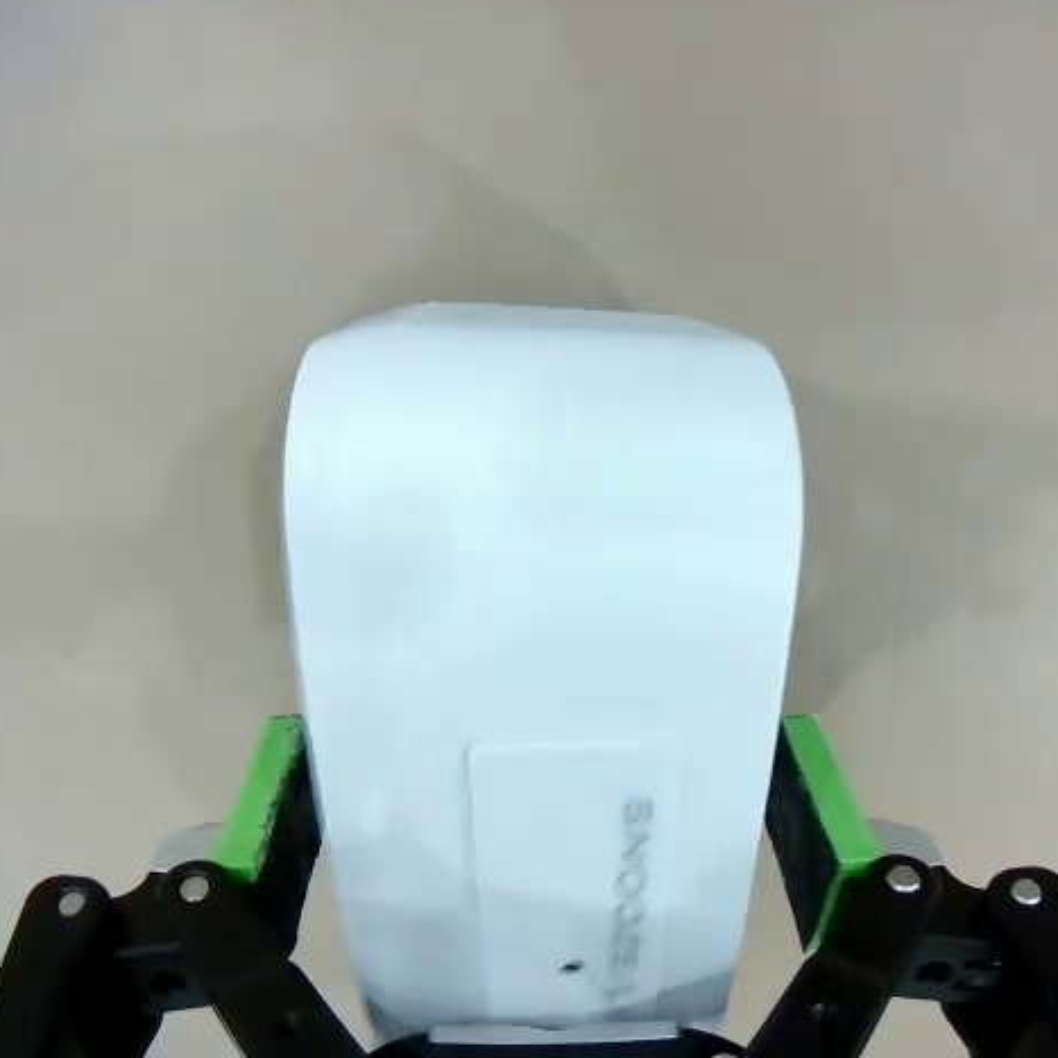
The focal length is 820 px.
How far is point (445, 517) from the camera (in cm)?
7.7
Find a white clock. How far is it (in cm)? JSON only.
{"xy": [538, 562], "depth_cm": 7.9}
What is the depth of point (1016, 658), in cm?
15.5
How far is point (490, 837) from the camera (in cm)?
8.7
